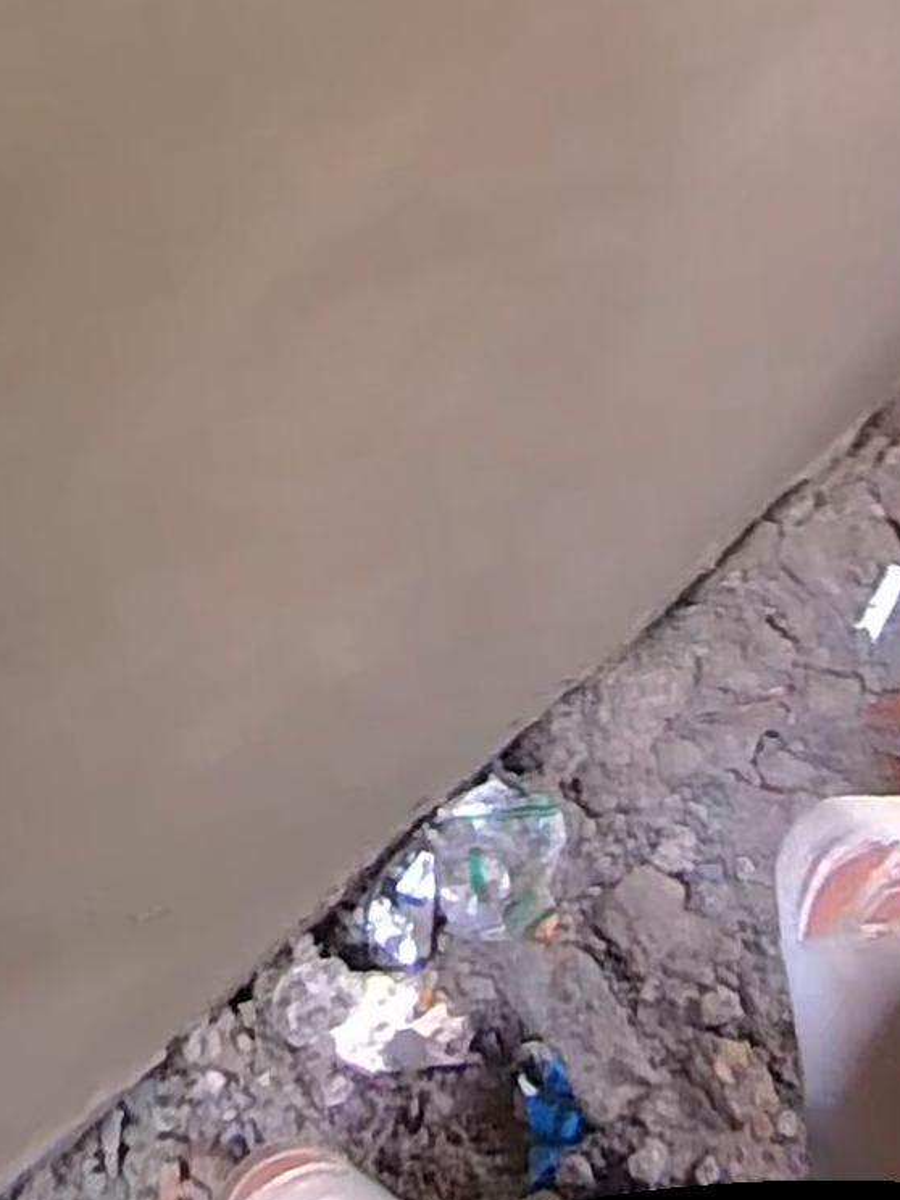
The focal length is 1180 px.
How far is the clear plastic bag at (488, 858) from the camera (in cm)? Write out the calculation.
Edges: (496, 774), (496, 942)
Physical span ≈ 13.2 cm
Apparent span = 942 − 774 = 168 px
Distance from the camera = focal length × physical span ÷ apparent span = 1180 × 13.2 ÷ 168 = 92.7 cm
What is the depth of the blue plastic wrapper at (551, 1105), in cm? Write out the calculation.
Edges: (531, 1040), (554, 1184)
Physical span ≈ 10.8 cm
Apparent span = √((554 − 531)² + (1184 − 1040)²) = 146 px
Distance from the camera = focal length × physical span ÷ apparent span = 1180 × 10.8 ÷ 146 = 87.3 cm
